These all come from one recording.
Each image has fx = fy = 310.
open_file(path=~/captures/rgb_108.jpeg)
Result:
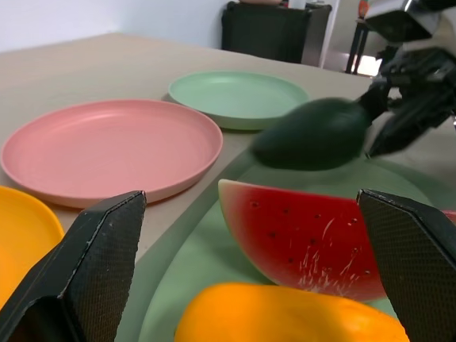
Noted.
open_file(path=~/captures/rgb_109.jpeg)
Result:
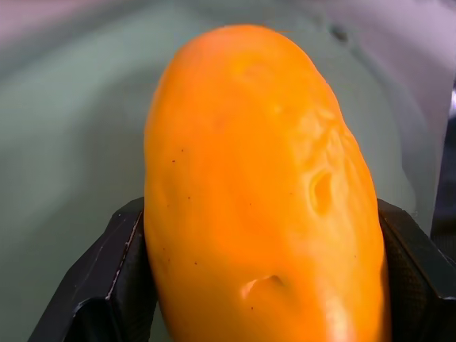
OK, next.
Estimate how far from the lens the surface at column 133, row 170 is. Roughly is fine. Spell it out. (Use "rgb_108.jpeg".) Two hundred eighty-five millimetres
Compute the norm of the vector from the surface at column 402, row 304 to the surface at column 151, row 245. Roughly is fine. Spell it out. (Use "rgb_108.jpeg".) One hundred sixty-three millimetres
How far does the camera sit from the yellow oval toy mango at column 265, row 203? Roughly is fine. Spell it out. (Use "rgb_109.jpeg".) Fifty-eight millimetres
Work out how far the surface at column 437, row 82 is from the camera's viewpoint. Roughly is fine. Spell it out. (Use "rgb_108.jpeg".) Two hundred eighteen millimetres
